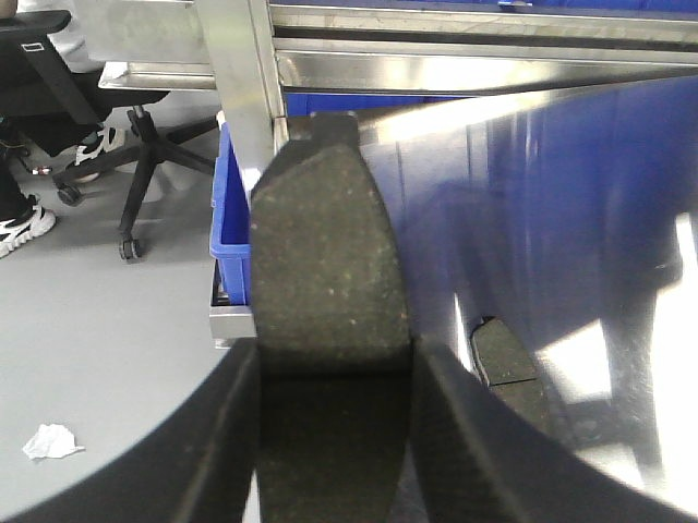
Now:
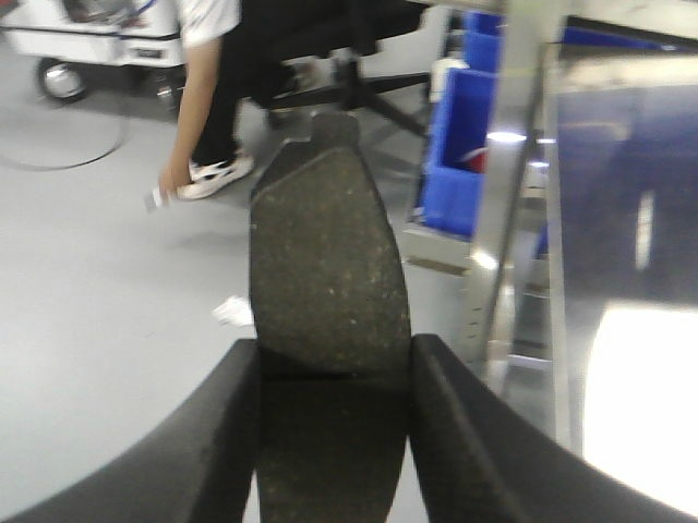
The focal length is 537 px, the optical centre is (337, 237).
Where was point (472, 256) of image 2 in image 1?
hidden
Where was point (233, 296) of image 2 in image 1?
[44, 424]
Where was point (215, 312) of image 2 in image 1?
[25, 449]
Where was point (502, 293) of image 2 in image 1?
hidden
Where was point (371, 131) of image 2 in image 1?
[180, 185]
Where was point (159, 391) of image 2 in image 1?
out of view
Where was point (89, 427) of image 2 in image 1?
out of view
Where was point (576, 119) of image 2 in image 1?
hidden
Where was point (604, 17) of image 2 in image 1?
[322, 85]
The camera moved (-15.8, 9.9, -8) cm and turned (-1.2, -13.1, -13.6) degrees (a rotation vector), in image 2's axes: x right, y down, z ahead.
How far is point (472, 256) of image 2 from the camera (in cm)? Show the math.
In image 1: hidden, so can't triangulate
Estimated depth ≈ 96.6 cm
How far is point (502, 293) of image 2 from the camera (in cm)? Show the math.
In image 1: hidden, so can't triangulate
Estimated depth ≈ 102.6 cm
